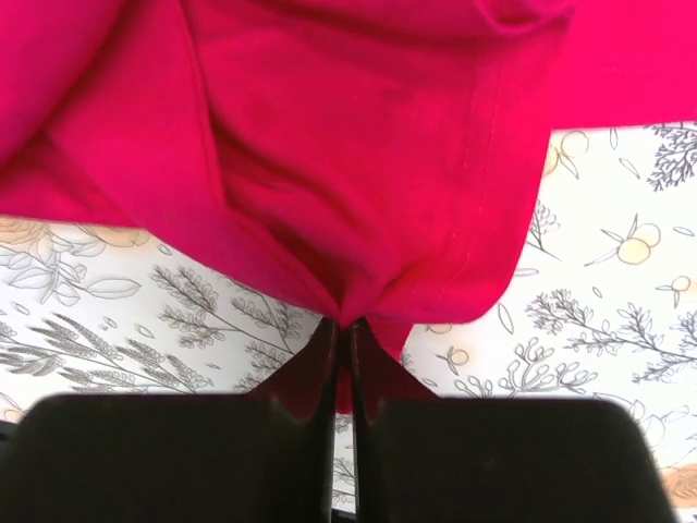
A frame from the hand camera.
**Range to point (88,201) (cm)?**
13.7cm.

**Has point (155,229) got more than 7.4cm of space between it and the camera? (yes/no)**
Yes.

**which one closer to camera, point (153,430) or point (379,131)?**
Point (153,430).

**Point (88,201) is how far from point (153,430) (cm)?**
12.9cm.

**Report the depth value at point (52,52). Use cm.**
10.3cm.

**I'd like to know which is nearer the camera: point (176,388) or point (259,133).**
Point (259,133).

**how far is it point (259,133) to point (155,229)
Use cm.**
4.6cm.

